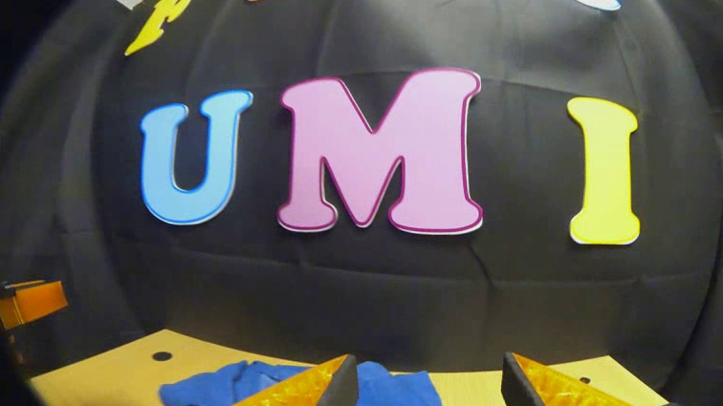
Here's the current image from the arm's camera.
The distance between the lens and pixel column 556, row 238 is 437 mm.
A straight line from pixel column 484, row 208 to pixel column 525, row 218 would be 74 mm long.
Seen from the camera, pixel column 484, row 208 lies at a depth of 462 mm.
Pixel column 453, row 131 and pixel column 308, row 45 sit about 355 mm from each other.
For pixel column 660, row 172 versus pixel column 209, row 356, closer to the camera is pixel column 660, row 172.
